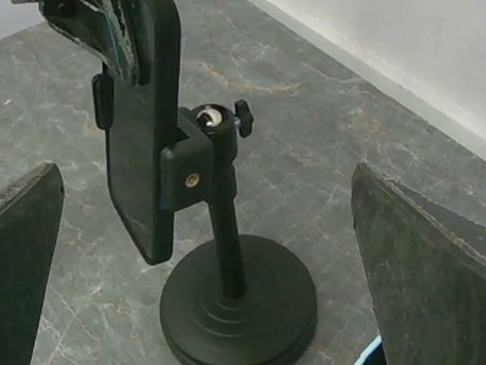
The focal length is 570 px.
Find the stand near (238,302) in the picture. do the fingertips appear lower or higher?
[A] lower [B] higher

[B]

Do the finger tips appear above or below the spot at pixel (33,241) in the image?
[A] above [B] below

[A]

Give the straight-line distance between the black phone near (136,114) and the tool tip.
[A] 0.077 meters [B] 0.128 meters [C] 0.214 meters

[B]

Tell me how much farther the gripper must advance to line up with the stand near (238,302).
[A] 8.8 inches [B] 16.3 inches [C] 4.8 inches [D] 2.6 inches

[D]

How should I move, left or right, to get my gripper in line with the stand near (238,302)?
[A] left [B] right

[B]

